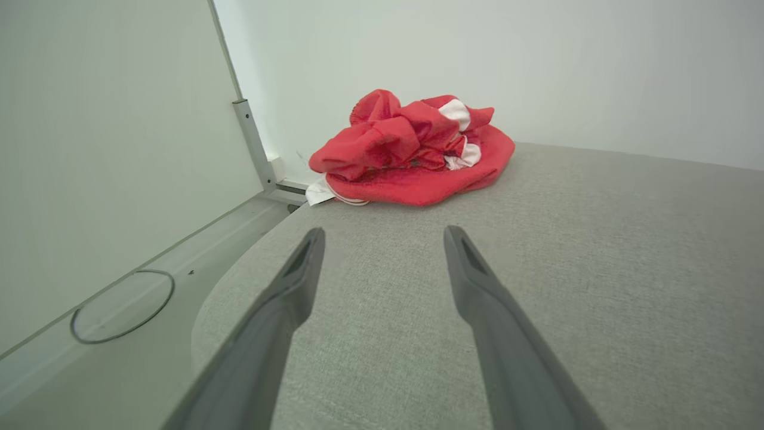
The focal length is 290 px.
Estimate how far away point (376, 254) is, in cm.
28.8
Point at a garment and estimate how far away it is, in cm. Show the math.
Position in the image: (418, 153)
Edges: (409, 204), (411, 103)
Span in the image = √((411 − 409)² + (204 − 103)²) = 101 px
Real span ≈ 10.9 cm
Depth = focal length × real span ÷ span in the image = 290 × 10.9 ÷ 101 = 31.3 cm
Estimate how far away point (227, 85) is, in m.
0.87
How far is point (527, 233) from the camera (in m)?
0.28
